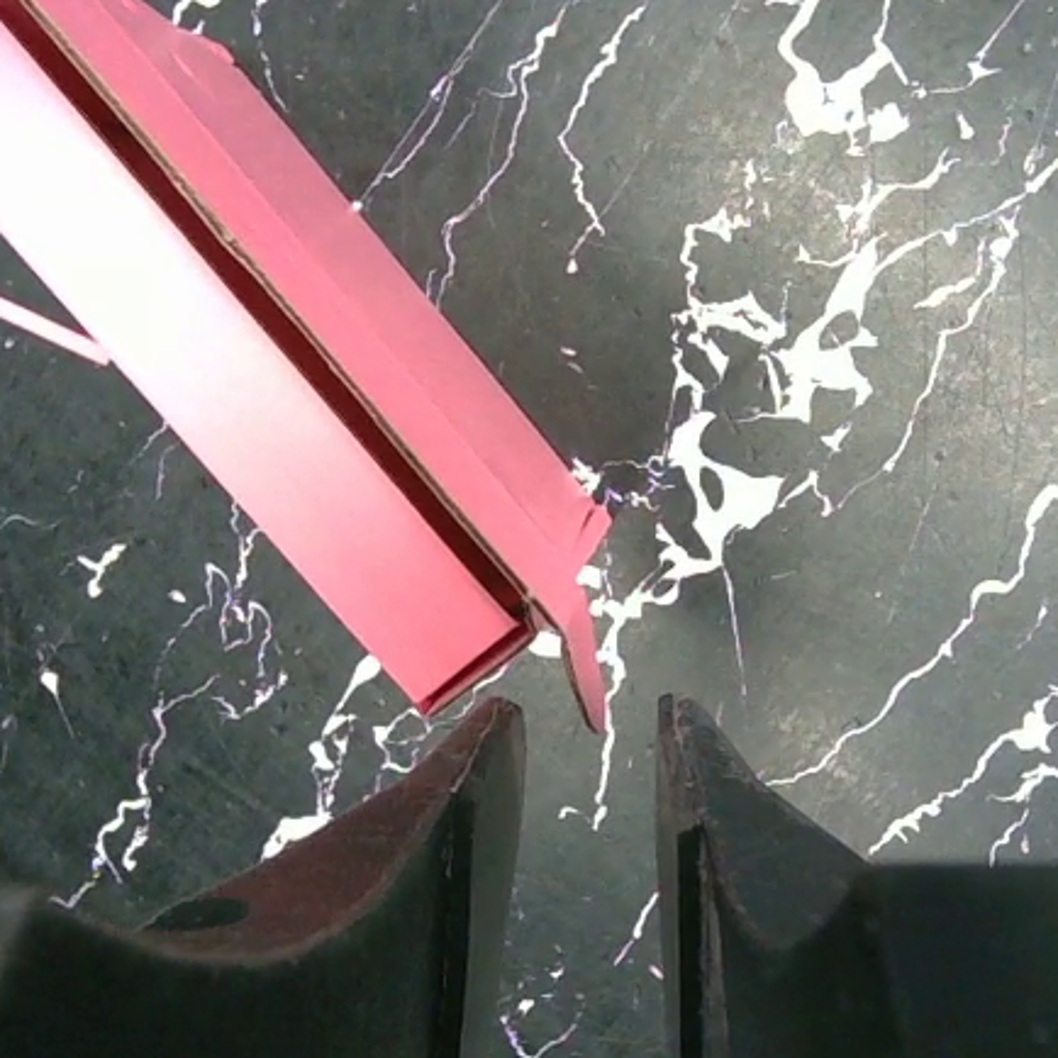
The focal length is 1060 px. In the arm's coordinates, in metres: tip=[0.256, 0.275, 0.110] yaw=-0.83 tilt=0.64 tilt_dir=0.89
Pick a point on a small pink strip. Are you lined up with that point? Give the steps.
Small pink strip: pixel (15, 315)
Going straight down, the gripper lands at: (645, 574)
Error right in the picture ≈ -0.142 m
Error up in the picture ≈ 0.059 m
Picture right, in the arm's axes = (cos(yaw), sin(yaw)) = (cos(-0.83), sin(-0.83)) = (0.675, -0.738)
Picture up, in the arm's axes = (-sin(yaw), cos(yaw)) = (0.738, 0.675)
Move = error right * picture right + error up * picture up = -0.142 * (0.675, -0.738) + 0.059 * (0.738, 0.675) = (-0.052, 0.145) m
New position = tip + move = (0.256, 0.275) + (-0.052, 0.145) = (0.204, 0.420) m
Length of the move = sqrt((-0.052)^2 + 0.145^2) = 0.154 m
Lined up (within 0.02 m)? 0.154 >= 0.02, so no
